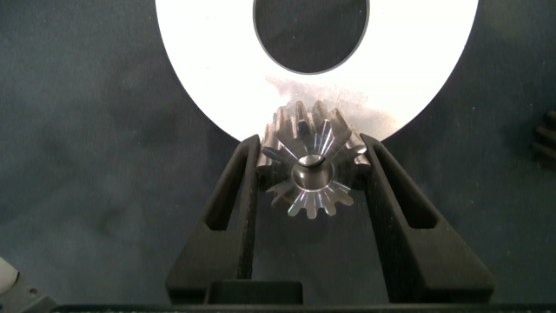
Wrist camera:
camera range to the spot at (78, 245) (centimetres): 19.9
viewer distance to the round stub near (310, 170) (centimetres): 10.7
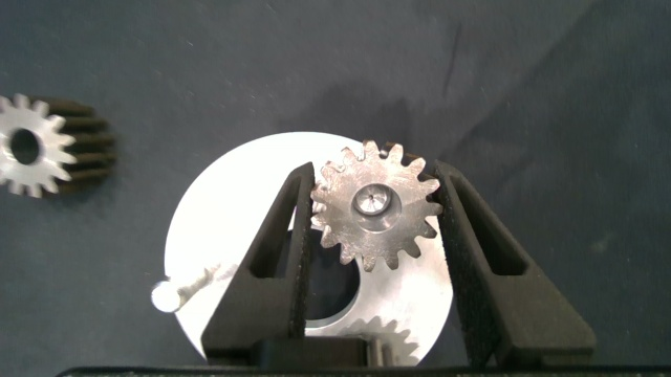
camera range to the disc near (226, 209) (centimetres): 15.6
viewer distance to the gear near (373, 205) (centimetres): 11.0
